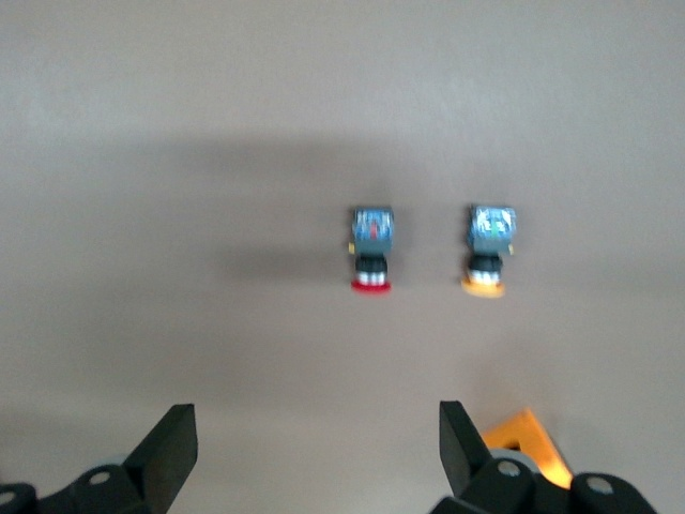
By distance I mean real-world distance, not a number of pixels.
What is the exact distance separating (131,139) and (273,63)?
149mm

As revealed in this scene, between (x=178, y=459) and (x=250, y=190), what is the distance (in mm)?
284

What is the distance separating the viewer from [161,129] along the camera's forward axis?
373mm

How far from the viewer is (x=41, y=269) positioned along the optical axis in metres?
0.421

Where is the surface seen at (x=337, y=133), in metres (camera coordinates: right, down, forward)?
(-0.006, -0.110, 0.364)

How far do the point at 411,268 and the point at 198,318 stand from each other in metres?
0.223

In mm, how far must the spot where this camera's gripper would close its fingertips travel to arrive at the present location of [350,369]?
275

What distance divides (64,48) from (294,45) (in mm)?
202

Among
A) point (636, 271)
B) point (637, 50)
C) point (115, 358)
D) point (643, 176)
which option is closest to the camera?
point (637, 50)

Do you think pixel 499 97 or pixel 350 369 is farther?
pixel 350 369

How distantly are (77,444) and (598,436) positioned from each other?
1.933 feet

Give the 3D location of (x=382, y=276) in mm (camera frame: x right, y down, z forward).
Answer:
(34, 16, 375)

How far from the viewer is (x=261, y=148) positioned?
37.2 centimetres

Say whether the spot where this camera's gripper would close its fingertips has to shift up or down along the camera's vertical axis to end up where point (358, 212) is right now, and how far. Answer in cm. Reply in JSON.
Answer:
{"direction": "up", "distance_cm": 10.0}

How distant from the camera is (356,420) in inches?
17.74

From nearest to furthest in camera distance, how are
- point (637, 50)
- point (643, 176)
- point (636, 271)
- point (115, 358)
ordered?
1. point (637, 50)
2. point (643, 176)
3. point (636, 271)
4. point (115, 358)

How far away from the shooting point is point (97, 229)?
405 millimetres

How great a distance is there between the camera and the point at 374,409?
0.445m

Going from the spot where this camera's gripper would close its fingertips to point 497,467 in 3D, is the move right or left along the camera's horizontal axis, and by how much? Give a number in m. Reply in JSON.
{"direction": "right", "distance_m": 0.050}

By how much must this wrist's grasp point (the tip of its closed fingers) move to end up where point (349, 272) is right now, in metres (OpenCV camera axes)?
(0.015, -0.046, 0.238)

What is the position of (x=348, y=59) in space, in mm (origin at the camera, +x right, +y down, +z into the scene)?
(3, -167, 346)

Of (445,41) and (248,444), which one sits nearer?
(445,41)

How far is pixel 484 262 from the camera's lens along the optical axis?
36.4cm

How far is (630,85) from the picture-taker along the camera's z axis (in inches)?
13.30

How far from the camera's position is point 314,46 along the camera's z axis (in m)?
0.345

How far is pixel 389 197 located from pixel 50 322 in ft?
1.249

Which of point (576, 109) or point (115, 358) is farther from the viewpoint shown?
point (115, 358)
